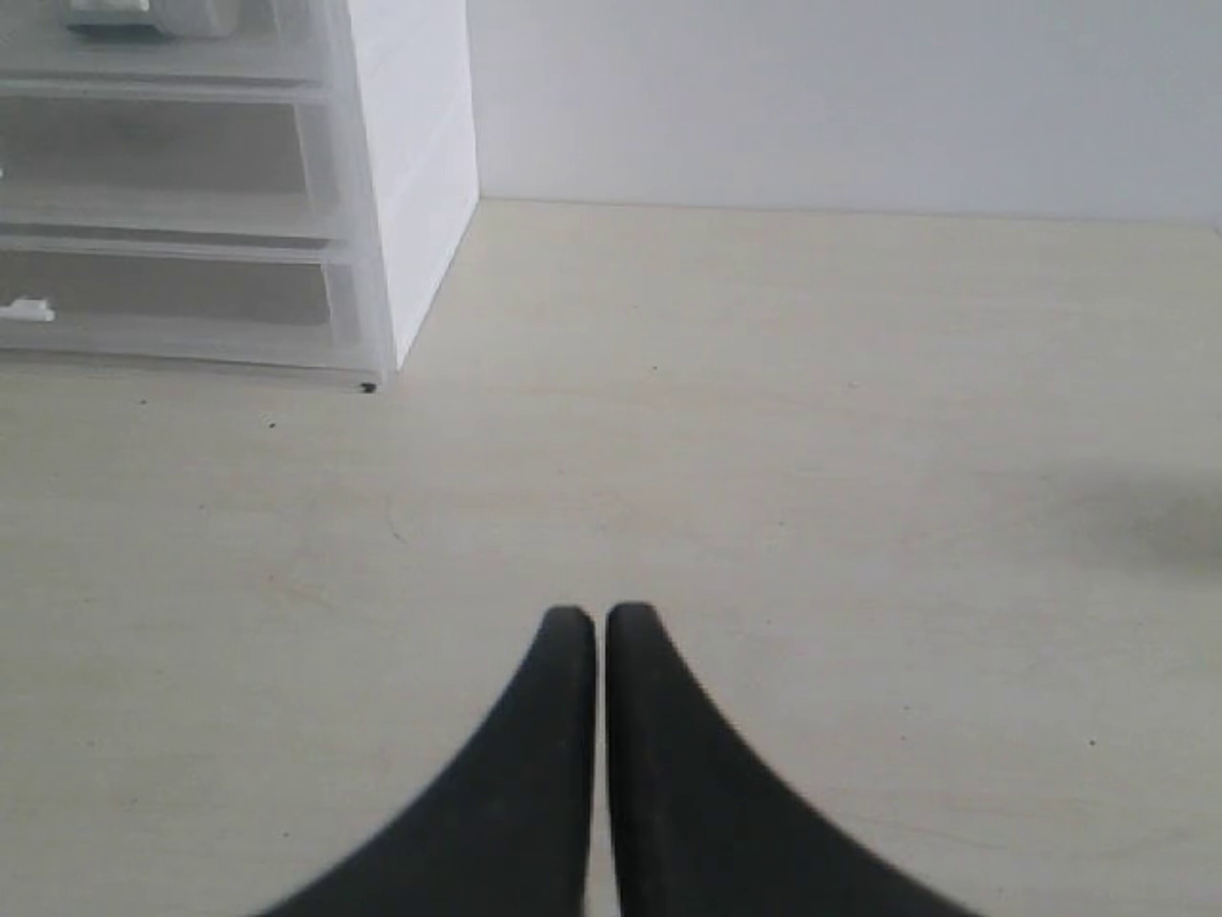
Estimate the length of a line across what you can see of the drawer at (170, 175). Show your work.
True size ≈ 5.9 cm
Edge pixels: (169, 230), (172, 102)
Size in the image = √((172 − 169)² + (230 − 102)²) = 128 px
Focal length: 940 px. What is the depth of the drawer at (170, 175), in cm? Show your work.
Distance = focal length × true size / size in the image = 940 × 5.9 / 128 = 43.3 cm
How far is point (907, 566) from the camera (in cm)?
37.5
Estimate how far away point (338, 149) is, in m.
0.418
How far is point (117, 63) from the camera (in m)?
0.401
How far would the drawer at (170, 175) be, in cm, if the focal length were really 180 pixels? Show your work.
Distance = focal length × true size / size in the image = 180 × 5.9 / 128 = 8.3 cm
